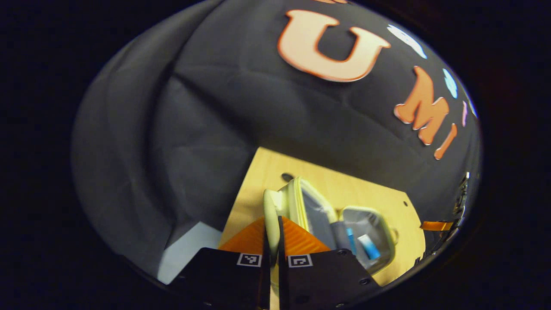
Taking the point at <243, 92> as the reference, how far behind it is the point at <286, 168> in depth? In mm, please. 146
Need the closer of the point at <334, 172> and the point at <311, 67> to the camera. point at <311, 67>
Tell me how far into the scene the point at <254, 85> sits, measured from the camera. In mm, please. 396
